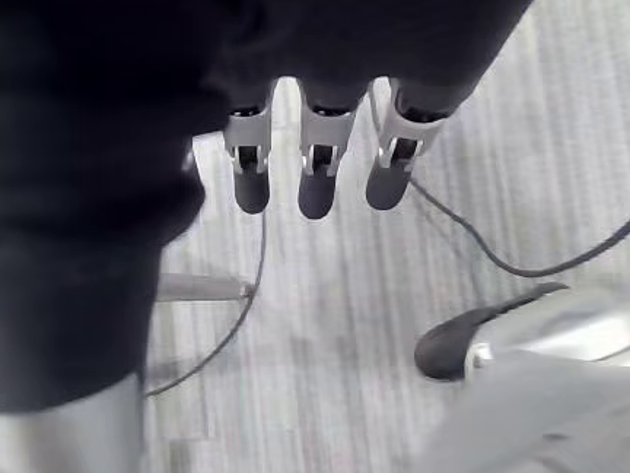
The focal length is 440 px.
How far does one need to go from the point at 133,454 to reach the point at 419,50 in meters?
0.090

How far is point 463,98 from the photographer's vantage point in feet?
0.346

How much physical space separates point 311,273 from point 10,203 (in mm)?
624

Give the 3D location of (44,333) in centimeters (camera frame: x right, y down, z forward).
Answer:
(-3.8, 1.3, 5.7)

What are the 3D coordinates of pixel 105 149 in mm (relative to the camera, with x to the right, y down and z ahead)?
(-24, -10, 50)

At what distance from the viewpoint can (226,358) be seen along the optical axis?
0.690m

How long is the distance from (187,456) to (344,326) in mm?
352

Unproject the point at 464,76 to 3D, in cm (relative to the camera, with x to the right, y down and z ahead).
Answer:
(2.6, -2.8, 8.8)

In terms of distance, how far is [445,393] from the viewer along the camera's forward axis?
1.914 ft

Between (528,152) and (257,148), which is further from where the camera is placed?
(528,152)

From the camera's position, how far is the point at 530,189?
58.6 cm

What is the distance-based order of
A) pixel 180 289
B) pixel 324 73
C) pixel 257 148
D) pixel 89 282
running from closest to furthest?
pixel 89 282, pixel 324 73, pixel 257 148, pixel 180 289

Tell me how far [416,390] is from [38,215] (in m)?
0.609

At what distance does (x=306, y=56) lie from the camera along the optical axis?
75mm

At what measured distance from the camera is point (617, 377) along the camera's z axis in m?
0.211

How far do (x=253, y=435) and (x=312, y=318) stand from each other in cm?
20.9

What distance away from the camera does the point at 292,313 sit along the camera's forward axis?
2.189ft

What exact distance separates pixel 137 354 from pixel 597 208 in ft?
1.964

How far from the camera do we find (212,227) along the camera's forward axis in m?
0.736

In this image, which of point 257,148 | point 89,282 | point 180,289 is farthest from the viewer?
point 180,289

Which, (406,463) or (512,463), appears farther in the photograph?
(406,463)

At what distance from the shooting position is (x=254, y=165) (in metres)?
0.154

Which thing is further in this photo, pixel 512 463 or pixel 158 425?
pixel 158 425
